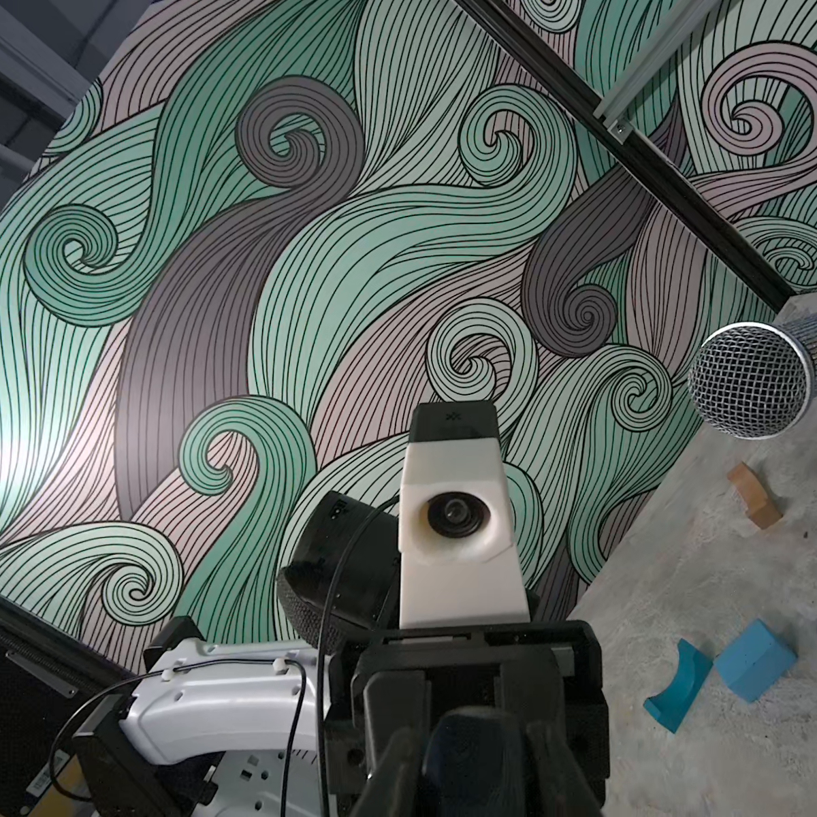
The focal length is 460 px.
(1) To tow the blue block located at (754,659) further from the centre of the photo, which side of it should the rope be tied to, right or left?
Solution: right
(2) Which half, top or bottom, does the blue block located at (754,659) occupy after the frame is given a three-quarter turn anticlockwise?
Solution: bottom
